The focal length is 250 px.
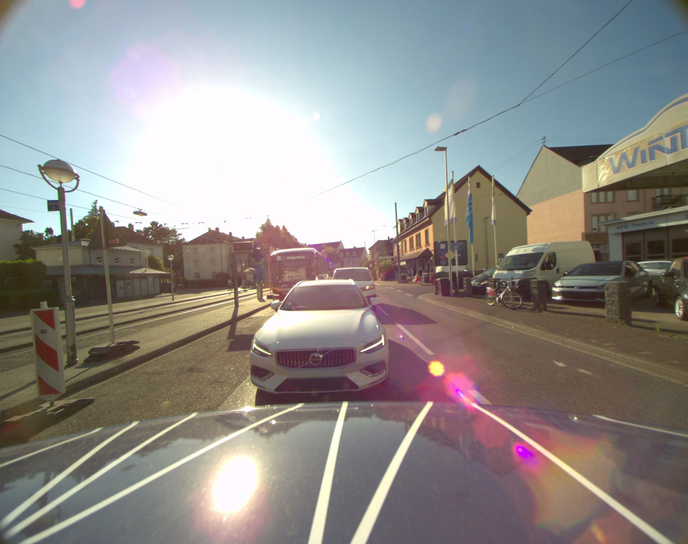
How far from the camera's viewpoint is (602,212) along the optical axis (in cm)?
2909

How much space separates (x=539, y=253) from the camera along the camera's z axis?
1084 centimetres

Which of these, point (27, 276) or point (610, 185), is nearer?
point (610, 185)

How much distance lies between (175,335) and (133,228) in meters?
72.5

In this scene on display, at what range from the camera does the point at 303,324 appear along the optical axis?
3.78 meters

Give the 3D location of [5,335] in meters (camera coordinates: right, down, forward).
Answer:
(-12.63, 2.36, 9.40)

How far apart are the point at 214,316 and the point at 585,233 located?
128ft

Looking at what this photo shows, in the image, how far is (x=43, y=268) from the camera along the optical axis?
794 inches

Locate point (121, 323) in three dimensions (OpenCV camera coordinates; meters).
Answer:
(-9.26, 2.14, 10.45)

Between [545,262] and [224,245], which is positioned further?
[224,245]

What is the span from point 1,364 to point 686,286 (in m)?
16.1

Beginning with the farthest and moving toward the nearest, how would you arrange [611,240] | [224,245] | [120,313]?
1. [224,245]
2. [611,240]
3. [120,313]

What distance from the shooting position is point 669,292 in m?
6.42

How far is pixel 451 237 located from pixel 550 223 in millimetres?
16615

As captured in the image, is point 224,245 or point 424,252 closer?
point 424,252

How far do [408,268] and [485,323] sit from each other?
32088 mm

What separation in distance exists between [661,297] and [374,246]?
72.8m

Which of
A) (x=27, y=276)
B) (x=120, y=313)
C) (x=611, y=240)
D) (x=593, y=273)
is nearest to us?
(x=593, y=273)

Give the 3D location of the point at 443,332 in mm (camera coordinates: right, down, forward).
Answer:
(2773, 1673, 6909)

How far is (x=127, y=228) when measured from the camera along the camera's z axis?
60.0m

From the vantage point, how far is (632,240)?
51.4 ft

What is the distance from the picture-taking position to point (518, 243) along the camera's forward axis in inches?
1145

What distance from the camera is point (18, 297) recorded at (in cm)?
1781
